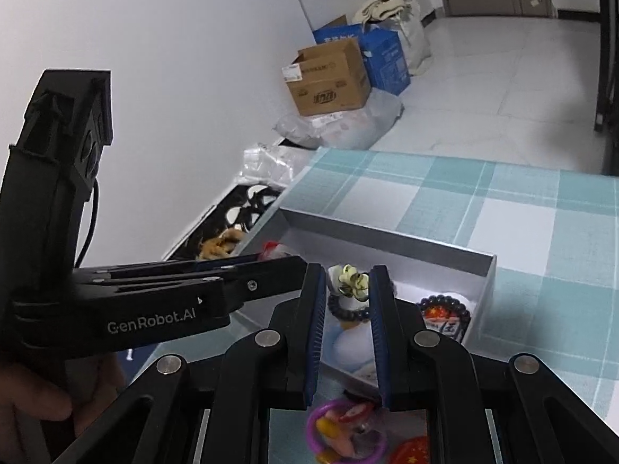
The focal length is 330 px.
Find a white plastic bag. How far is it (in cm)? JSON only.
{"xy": [359, 128], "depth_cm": 111.3}
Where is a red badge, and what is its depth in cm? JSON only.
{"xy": [408, 463], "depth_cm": 14.0}
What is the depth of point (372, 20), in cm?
131.4
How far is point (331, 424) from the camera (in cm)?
16.2
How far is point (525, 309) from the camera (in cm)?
19.9
